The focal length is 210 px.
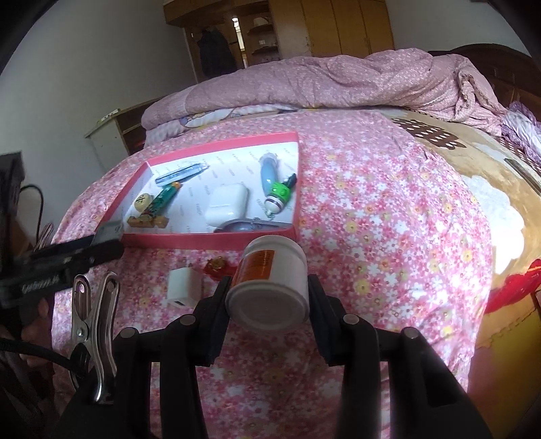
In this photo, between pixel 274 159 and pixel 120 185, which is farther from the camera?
pixel 120 185

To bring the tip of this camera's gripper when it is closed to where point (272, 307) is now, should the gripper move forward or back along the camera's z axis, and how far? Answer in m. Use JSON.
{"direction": "back", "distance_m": 0.039}

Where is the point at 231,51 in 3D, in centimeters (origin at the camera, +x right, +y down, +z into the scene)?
(-59.5, -268.5, 228.0)

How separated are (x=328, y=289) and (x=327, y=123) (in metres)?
0.429

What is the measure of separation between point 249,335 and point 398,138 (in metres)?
0.392

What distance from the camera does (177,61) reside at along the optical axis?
2.078 metres

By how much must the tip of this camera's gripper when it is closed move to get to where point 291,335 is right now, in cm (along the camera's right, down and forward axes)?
(1.4, 4.3, 0.9)

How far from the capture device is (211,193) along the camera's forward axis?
0.851 feet

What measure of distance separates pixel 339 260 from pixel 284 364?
96 mm

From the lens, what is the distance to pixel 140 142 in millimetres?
1299

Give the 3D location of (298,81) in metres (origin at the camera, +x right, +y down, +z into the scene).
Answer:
(0.108, -0.558, 0.649)

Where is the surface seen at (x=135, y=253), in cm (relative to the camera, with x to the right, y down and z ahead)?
(-17.1, 3.3, 22.1)

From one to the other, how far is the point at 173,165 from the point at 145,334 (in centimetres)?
32.4

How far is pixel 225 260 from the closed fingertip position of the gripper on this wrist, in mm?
69

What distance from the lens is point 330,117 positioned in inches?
19.54

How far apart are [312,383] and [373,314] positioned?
0.066 meters

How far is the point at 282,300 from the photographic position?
0.287ft

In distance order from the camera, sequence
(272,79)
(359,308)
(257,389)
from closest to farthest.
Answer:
(257,389) → (359,308) → (272,79)

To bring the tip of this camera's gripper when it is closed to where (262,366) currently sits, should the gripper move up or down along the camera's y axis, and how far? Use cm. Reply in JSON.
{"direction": "down", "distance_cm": 6.4}

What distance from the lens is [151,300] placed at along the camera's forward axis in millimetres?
176

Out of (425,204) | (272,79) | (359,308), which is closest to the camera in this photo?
(359,308)

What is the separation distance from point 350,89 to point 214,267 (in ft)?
2.375

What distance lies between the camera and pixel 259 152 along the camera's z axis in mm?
294

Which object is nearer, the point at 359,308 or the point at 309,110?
the point at 359,308

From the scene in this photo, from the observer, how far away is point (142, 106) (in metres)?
1.229

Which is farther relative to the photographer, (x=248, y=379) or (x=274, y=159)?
(x=274, y=159)

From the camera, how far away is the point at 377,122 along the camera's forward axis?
420mm
